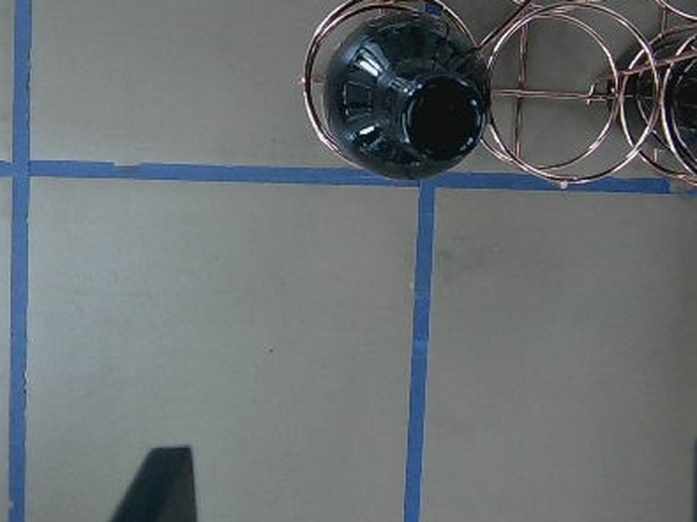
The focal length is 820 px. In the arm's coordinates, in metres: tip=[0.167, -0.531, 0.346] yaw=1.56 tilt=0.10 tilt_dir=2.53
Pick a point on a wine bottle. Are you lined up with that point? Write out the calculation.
Wine bottle: at (383, 66)
Going straight down, the gripper lands at: (368, 248)
Error right in the image ≈ 0.000 m
Error up in the image ≈ 0.094 m
Image right, in the arm's axes = (cos(yaw), sin(yaw)) = (cos(1.56), sin(1.56)) = (0.011, 1.000)
Image up, in the arm's axes = (-sin(yaw), cos(yaw)) = (-1.000, 0.011)
Move = error right × image right + error up × image up = 0.000 × (0.011, 1.000) + 0.094 × (-1.000, 0.011) = (-0.094, 0.001) m
New position = tip + move = (0.167, -0.531) + (-0.094, 0.001) = (0.073, -0.530) m
Length of the move = √((-0.094)² + 0.001²) = 0.094 m
Lined up (within 0.02 m)? 0.094 ≥ 0.02, so no
